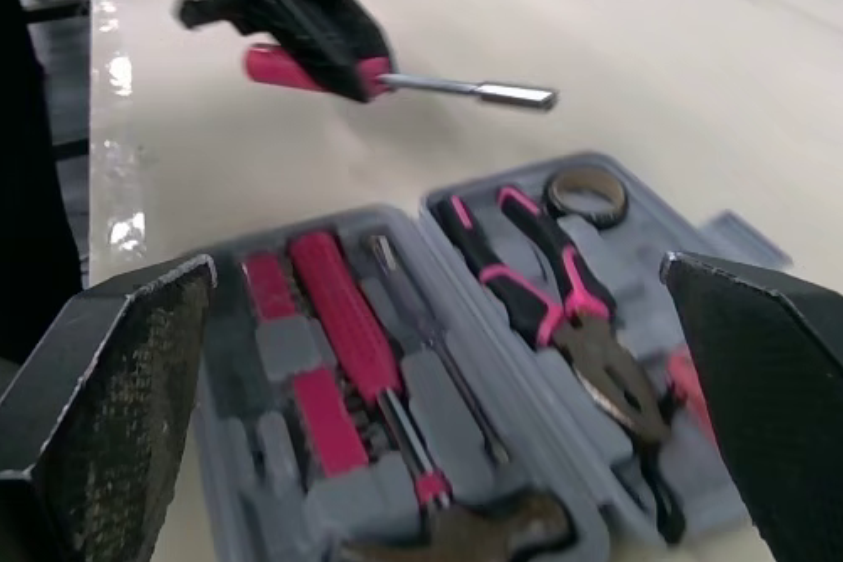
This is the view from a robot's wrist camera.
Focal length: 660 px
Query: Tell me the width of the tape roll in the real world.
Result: 4.2 cm.
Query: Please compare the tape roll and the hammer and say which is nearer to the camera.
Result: The hammer.
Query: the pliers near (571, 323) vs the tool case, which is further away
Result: The pliers.
